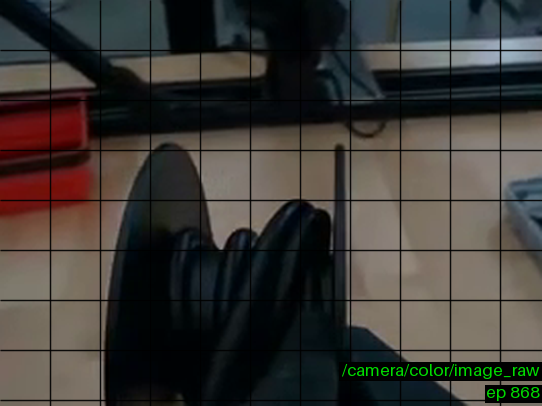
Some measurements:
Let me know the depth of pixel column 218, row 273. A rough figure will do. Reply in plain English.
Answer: It's about 125 millimeters away.
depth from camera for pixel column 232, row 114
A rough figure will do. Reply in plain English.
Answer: Its depth is about 650 millimeters.
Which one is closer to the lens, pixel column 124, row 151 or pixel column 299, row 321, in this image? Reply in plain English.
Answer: It looks like pixel column 299, row 321 is nearer.
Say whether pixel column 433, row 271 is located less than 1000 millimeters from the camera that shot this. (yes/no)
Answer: yes
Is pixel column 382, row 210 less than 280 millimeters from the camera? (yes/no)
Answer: no
